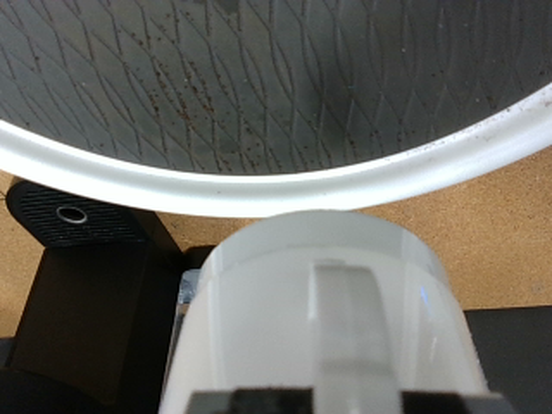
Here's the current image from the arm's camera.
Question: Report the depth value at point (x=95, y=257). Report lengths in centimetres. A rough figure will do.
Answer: 54 centimetres

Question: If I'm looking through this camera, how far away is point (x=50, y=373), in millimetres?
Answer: 473 millimetres

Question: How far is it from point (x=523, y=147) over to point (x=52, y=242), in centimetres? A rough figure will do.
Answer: 47 centimetres

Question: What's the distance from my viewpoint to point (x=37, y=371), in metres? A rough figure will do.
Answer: 0.48 metres

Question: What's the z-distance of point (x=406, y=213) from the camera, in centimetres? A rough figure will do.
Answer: 51 centimetres

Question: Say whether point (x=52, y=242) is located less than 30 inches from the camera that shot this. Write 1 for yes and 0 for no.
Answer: 1

